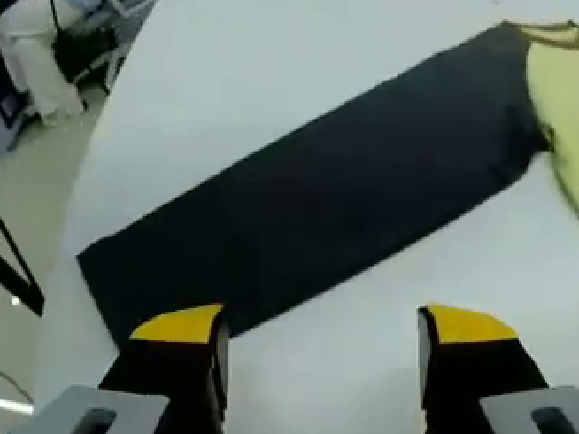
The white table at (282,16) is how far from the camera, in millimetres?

The white table at (282,16) sits about 393 millimetres away.

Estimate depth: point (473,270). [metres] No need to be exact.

0.17 metres or so.

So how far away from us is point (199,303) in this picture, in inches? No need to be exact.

Point (199,303) sits about 7 inches away.

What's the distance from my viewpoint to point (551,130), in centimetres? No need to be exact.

About 22 centimetres from the camera.

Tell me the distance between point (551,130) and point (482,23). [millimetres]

Estimated: 209 millimetres.

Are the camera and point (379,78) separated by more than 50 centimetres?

no

